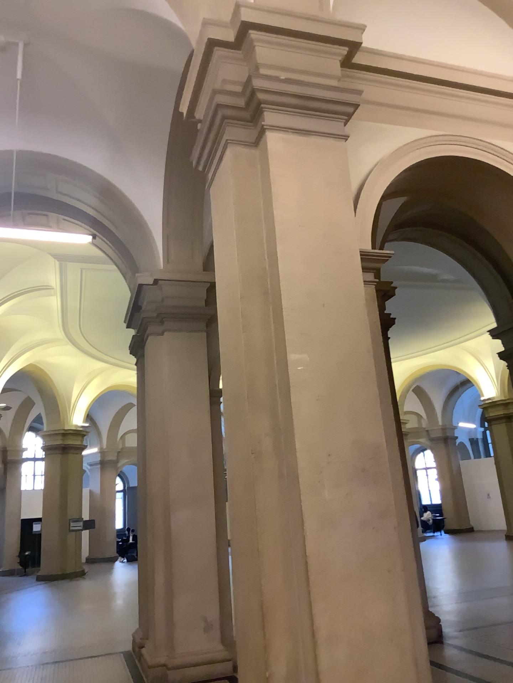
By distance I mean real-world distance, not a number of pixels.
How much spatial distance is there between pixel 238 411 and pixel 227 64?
7.35ft

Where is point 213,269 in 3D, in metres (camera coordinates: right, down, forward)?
(-0.27, -0.42, 3.67)

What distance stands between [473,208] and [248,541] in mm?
3273

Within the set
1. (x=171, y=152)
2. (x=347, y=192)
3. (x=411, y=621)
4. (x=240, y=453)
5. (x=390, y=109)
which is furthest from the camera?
(x=171, y=152)

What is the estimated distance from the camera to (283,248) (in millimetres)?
3293

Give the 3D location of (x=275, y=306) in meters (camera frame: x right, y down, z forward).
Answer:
(0.11, -0.16, 3.24)

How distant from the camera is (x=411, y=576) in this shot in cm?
290

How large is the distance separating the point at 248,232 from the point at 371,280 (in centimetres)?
82

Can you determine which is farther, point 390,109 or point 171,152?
point 171,152

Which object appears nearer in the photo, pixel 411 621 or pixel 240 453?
pixel 411 621

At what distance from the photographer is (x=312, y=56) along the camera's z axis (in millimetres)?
3738

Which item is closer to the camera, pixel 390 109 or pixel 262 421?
pixel 262 421

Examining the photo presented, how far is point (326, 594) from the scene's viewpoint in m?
2.76

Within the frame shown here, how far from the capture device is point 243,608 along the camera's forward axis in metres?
2.88

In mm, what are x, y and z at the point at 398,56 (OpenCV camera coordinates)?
(1018, -1986, 4043)

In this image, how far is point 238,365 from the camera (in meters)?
3.42

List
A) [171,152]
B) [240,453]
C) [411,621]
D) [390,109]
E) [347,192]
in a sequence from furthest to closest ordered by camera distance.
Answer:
[171,152] → [390,109] → [347,192] → [240,453] → [411,621]

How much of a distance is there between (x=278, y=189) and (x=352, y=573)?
7.12ft

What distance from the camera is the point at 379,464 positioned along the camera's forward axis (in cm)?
306

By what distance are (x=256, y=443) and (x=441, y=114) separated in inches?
112

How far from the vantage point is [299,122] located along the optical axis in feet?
11.6

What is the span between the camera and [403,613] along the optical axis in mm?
2832

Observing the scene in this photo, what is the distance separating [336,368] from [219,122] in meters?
1.82
